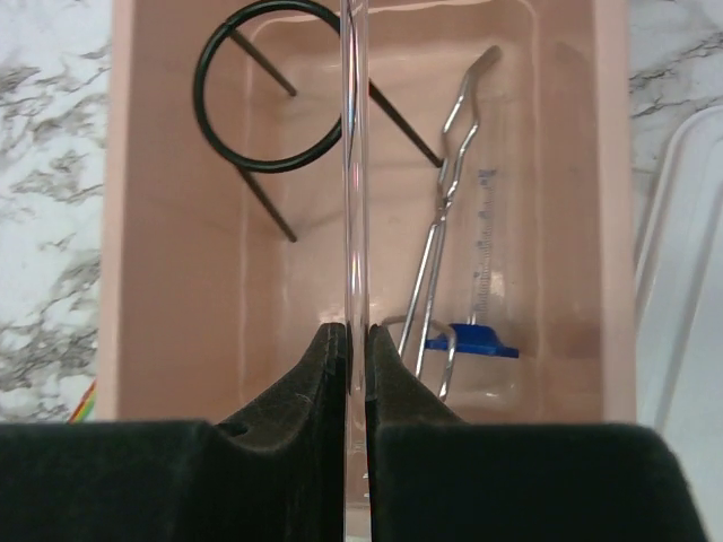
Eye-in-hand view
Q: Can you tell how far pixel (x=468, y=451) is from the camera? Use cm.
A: 3.2 cm
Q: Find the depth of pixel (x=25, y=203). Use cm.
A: 40.2 cm
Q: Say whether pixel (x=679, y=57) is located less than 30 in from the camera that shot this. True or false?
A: True
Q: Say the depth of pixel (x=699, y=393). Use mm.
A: 275 mm
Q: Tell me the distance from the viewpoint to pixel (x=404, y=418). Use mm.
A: 79 mm
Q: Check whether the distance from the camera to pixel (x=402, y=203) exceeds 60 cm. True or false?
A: False
